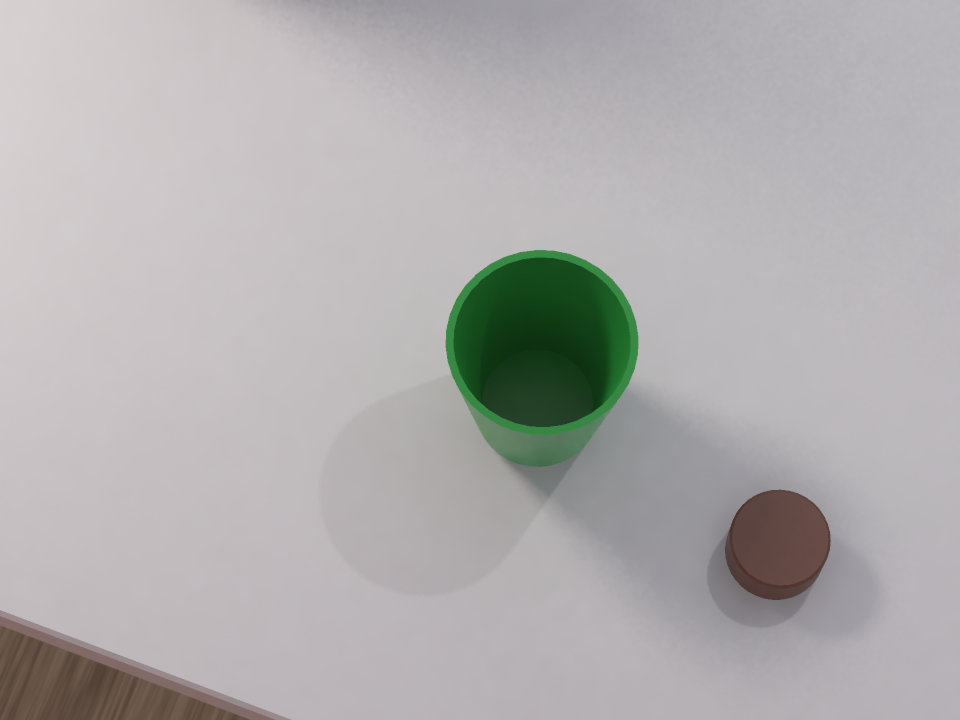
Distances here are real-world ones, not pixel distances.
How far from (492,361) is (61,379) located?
17.6 centimetres

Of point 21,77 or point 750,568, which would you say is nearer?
point 750,568

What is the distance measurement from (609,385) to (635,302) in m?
0.068

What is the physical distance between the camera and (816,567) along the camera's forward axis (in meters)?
1.195

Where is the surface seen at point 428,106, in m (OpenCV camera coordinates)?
(-0.022, -0.106, 1.274)

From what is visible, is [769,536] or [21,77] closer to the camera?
[769,536]

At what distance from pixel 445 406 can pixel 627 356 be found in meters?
0.110

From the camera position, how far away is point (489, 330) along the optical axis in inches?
47.32

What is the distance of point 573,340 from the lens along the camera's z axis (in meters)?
1.220

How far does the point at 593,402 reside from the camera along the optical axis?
123.2 centimetres

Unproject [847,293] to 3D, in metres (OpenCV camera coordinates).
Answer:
(0.151, -0.027, 1.251)

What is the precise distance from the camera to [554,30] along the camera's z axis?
1.284 meters

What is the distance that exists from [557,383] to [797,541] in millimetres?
118

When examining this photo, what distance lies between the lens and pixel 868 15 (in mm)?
1286

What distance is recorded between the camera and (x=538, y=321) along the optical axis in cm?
121.4

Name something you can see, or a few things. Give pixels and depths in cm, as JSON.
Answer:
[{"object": "cup", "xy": [541, 353], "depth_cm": 124.0}]

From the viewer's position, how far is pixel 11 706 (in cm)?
214.1
